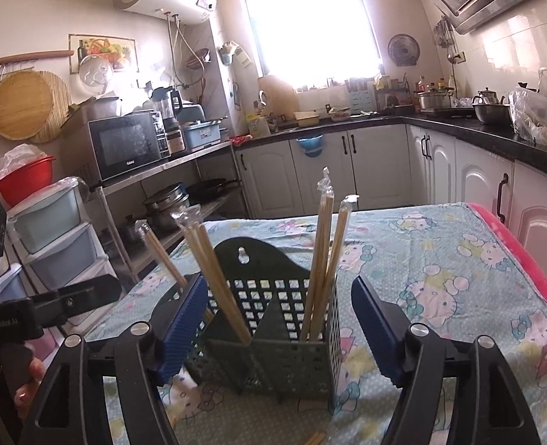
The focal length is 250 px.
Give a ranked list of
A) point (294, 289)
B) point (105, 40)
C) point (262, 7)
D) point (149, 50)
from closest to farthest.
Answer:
point (294, 289)
point (105, 40)
point (149, 50)
point (262, 7)

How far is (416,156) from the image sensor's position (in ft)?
4.332

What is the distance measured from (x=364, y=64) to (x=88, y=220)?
230.8 centimetres

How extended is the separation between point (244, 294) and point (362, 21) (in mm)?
2480

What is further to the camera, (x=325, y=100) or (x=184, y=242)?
(x=325, y=100)

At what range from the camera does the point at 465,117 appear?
0.795 m

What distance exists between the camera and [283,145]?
5.643 feet

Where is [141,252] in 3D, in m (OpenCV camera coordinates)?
(-0.629, 0.147, 1.075)

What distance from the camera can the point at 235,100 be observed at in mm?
2096

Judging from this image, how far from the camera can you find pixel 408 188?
62.05 inches

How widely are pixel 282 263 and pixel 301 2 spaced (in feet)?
8.547

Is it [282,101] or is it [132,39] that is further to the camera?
[282,101]

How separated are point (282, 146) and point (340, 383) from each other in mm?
1665

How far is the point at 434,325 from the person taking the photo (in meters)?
0.245

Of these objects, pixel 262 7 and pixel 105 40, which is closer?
pixel 105 40

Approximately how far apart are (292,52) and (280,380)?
2474 mm

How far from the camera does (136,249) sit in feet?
3.665

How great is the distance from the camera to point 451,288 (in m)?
0.288

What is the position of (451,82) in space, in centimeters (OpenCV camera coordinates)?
(126.5, -98.8, 123.7)

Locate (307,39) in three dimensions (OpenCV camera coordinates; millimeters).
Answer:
(303, -1690, 1861)

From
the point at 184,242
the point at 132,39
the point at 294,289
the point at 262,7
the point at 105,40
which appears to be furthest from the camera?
the point at 262,7

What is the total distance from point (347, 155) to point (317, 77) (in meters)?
0.944

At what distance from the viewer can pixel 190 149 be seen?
1465 millimetres
